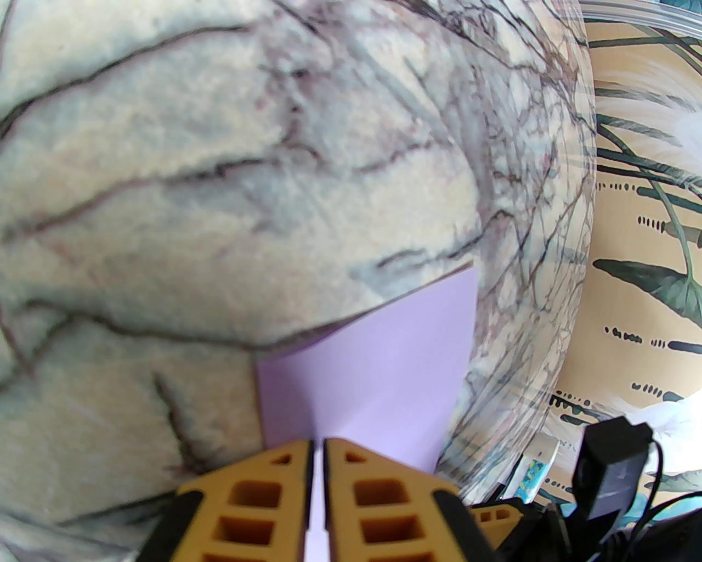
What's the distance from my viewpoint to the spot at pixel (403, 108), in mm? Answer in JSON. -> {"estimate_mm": 87}
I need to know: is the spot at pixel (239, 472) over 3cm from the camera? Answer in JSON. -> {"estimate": true}
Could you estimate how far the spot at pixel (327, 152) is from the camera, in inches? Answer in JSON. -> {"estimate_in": 2.9}
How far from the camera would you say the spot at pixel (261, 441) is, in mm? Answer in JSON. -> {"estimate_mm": 81}
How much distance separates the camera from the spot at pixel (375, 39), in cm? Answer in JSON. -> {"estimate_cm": 7.5}
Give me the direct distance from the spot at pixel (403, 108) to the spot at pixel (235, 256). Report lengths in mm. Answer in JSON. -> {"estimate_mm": 58}
